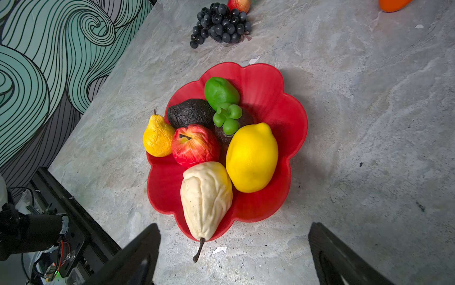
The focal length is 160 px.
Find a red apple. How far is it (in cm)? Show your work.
Pixel: (195, 144)
Edge pixels: (172, 150), (217, 139)
Size in pixels = sqrt((217 - 172)^2 + (150 - 139)^2) = 46 px
Actual size: about 6.5 cm
Depth = focal length * actual size / size in pixels = 160 * 6.5 / 46 = 22.6 cm
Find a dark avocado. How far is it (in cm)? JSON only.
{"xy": [193, 111], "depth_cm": 26.1}
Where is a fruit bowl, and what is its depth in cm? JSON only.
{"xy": [258, 81], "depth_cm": 25.5}
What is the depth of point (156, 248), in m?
0.092
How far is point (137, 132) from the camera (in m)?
0.391
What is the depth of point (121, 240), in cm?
28.9
